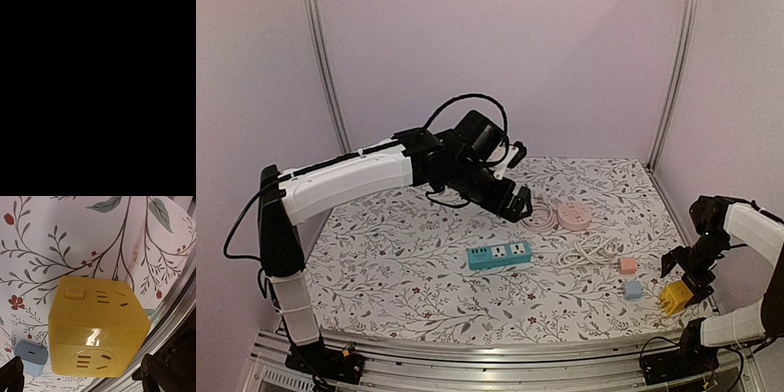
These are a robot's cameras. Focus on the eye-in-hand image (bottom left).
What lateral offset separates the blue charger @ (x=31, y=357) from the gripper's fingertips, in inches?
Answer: 2.4 in left
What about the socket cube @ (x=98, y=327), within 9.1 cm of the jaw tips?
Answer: Yes
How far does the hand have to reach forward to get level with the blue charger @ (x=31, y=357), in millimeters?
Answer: 41 mm
